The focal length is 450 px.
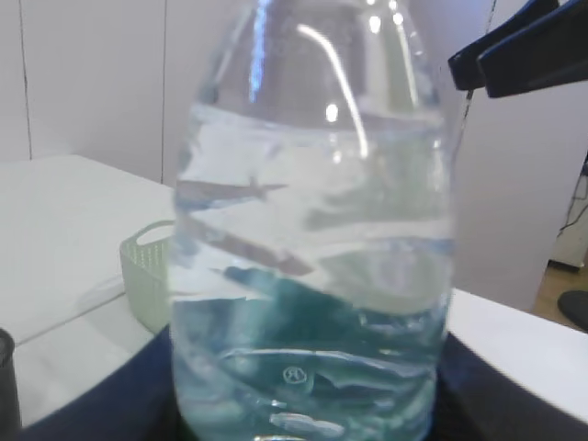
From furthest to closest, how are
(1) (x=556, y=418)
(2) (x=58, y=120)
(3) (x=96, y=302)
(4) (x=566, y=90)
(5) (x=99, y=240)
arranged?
(4) (x=566, y=90), (2) (x=58, y=120), (5) (x=99, y=240), (3) (x=96, y=302), (1) (x=556, y=418)

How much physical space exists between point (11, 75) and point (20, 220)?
0.378 m

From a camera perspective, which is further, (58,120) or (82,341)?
(58,120)

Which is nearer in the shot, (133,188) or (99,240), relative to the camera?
(99,240)

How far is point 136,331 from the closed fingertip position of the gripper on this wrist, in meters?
0.472

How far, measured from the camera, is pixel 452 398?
72 mm

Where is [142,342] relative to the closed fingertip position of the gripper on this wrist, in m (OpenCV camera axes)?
(-0.176, 0.125, 0.399)

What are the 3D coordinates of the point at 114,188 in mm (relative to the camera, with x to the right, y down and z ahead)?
(-379, -34, 954)

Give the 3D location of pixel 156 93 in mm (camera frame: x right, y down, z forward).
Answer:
(-394, -319, 1296)

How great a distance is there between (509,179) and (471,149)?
0.565 feet

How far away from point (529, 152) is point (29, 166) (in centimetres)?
153.4

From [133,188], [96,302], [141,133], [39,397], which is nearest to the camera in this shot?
[39,397]

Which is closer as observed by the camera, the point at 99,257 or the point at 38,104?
the point at 99,257

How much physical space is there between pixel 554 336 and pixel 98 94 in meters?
1.095

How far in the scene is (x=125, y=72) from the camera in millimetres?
1189

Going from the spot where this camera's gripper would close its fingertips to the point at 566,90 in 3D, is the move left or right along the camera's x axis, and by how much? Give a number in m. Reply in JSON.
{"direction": "right", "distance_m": 0.891}

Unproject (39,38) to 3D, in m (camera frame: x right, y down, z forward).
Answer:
(-0.548, -0.359, 0.981)

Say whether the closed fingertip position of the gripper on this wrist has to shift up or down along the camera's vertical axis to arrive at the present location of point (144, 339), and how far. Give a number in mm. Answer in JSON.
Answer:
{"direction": "down", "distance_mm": 123}

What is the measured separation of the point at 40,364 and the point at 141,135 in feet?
3.023

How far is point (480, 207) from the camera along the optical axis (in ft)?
5.642

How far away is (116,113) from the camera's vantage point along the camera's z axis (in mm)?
1205

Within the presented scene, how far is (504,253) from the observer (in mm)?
1735

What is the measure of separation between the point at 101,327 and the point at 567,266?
2.759m

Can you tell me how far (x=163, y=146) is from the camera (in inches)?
54.51

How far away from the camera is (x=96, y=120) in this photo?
3.811ft

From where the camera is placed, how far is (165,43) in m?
1.272

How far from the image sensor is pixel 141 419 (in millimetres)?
66
